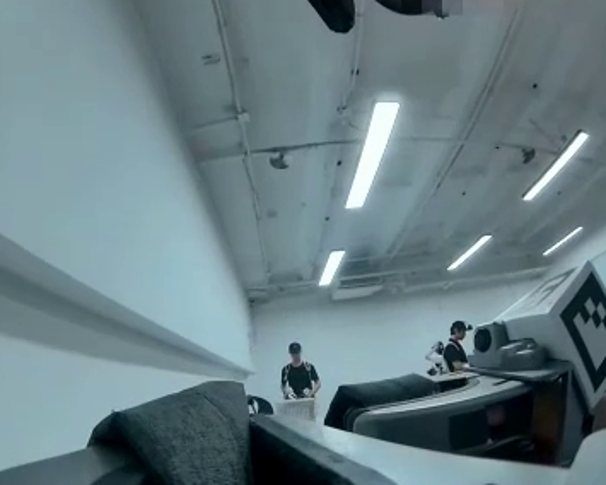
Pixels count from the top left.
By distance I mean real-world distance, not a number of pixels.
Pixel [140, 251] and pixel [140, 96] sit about 0.8 meters from each other.
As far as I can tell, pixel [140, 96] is 1.1 meters from the camera.
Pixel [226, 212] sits 2.9 meters from the camera.
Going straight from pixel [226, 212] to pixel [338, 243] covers 2.1 meters.
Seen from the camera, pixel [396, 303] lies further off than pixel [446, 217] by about 0.7 meters.
